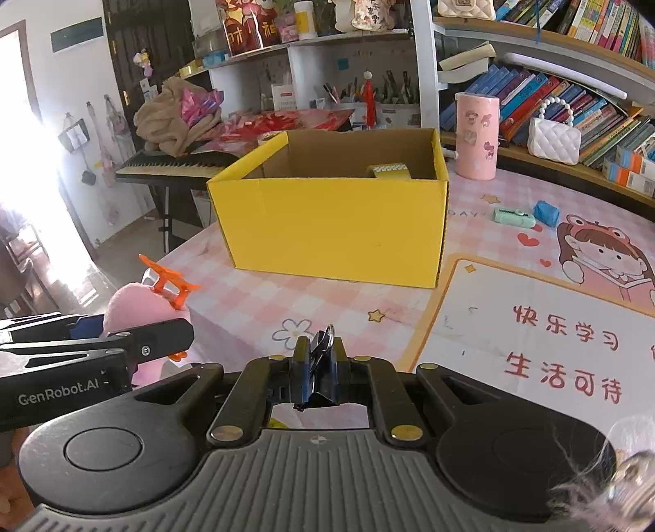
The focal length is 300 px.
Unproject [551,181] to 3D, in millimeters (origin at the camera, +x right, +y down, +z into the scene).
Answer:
(515, -198, 505)

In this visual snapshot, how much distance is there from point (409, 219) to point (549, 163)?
50.6 cm

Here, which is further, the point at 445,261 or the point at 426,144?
the point at 426,144

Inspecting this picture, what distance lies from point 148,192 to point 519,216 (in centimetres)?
270.3

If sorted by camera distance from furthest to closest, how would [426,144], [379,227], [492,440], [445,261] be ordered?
[426,144] → [445,261] → [379,227] → [492,440]

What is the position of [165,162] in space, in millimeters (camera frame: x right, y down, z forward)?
(-503, -365, 882)

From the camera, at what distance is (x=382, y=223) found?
27.1 centimetres

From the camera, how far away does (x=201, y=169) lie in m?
0.73

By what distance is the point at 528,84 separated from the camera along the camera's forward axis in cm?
46.2

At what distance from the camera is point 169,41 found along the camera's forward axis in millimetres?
1223

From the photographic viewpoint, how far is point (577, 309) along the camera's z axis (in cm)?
24.1

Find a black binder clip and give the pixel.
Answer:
[321, 356]

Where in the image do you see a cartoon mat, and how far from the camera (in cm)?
[552, 327], 23.3 cm

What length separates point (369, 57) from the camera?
2.693ft

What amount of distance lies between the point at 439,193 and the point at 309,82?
0.81m

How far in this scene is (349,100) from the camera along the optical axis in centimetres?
82.6

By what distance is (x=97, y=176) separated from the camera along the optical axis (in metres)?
1.87

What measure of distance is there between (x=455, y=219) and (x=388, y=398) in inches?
15.67

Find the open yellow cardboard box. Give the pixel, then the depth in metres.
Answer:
(336,228), 0.291 metres

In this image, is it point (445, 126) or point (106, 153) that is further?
point (106, 153)
